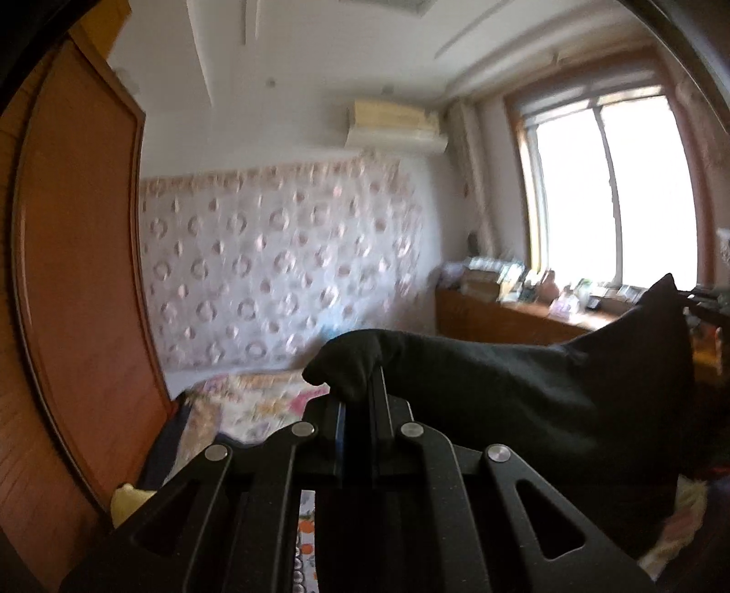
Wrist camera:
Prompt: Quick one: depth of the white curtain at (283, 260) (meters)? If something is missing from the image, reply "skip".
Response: 1.81

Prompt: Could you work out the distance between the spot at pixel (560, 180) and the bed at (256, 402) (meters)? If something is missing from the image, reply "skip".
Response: 2.16

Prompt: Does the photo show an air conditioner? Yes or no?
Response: yes

